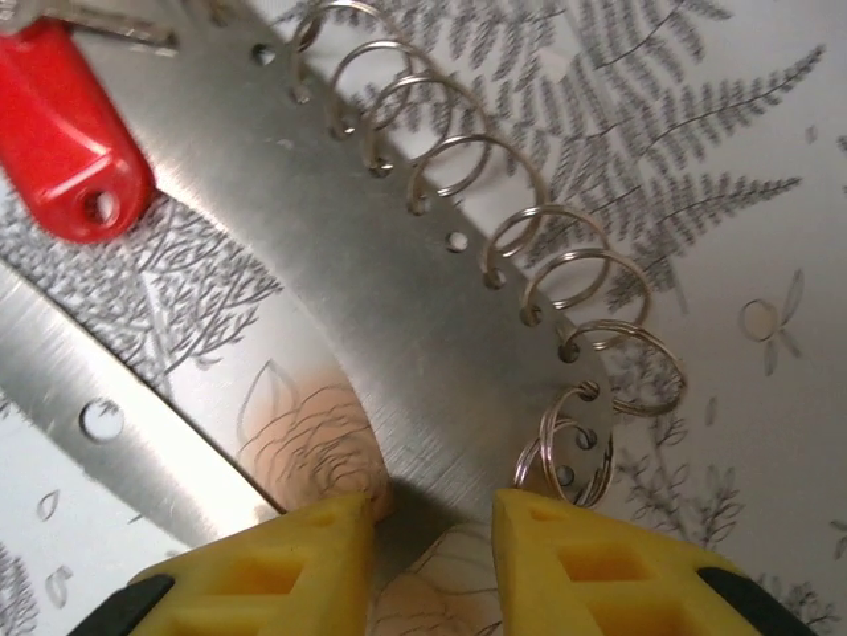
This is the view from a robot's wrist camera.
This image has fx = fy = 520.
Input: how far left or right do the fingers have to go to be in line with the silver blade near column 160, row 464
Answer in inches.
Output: 2.0 in to the left, roughly.
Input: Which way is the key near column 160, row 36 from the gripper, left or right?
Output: Left, judging by the image.
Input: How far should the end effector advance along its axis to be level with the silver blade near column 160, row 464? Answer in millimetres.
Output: That'd be 8 mm.
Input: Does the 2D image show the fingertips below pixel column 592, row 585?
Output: No.
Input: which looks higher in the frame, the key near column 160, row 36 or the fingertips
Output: In the frame, the key near column 160, row 36 appears higher than the fingertips.
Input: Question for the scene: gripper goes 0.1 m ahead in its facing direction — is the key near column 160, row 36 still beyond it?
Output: No
